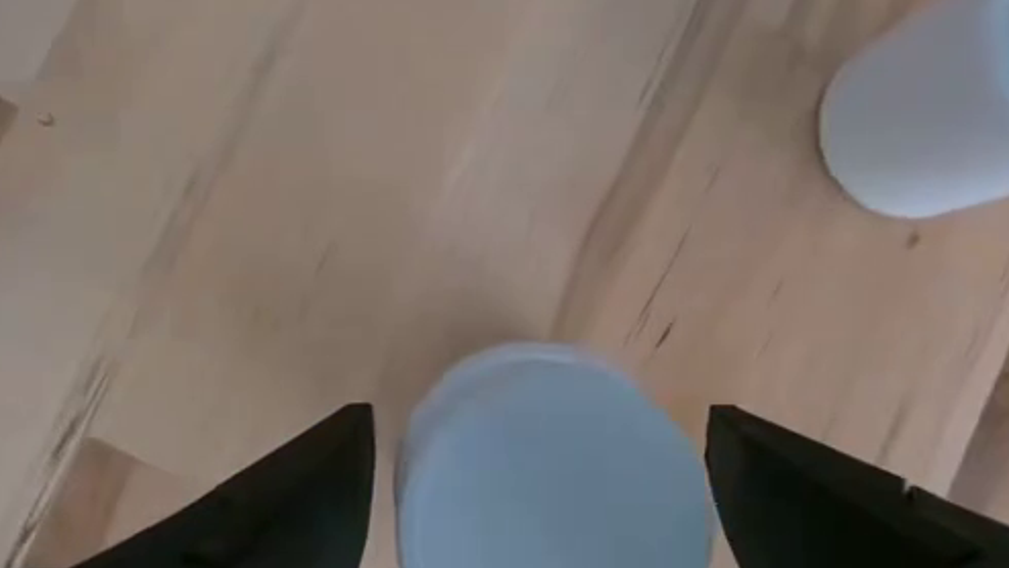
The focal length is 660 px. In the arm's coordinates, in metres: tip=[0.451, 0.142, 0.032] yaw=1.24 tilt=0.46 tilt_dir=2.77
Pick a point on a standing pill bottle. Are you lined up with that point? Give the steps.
Standing pill bottle: pixel (552, 507)
Where the gripper would land: (552, 428)
Error right in the image ≈ -0.002 m
Error up in the image ≈ -0.009 m
Image right, in the arm's axes = (cos(yaw), sin(yaw)) = (cos(1.24), sin(1.24)) = (0.325, 0.946)
Image up, in the arm's axes = (-sin(yaw), cos(yaw)) = (-0.946, 0.325)
Move = error right × image right + error up × image up = -0.002 × (0.325, 0.946) + (-0.009) × (-0.946, 0.325) = (0.008, -0.005) m
Target = tip + move = (0.451, 0.142) + (0.008, -0.005) = (0.459, 0.137) m
Length of the move = √(0.008² + (-0.005)²) = 0.009 m
Lined up (within 0.02 m)? 0.009 < 0.02, so yes
